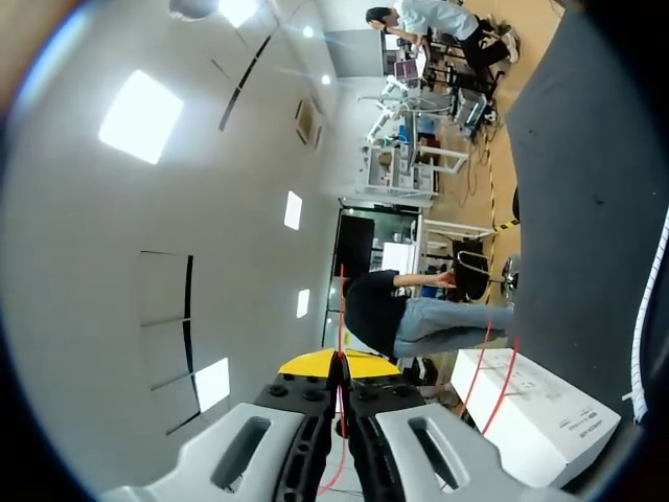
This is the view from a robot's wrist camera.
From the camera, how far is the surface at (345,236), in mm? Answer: 2155mm
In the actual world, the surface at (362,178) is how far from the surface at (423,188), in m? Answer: 1.329m
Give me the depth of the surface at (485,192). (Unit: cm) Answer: 183.4cm
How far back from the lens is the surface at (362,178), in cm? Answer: 451.9cm
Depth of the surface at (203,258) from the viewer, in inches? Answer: 71.8in
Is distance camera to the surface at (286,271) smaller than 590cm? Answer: yes
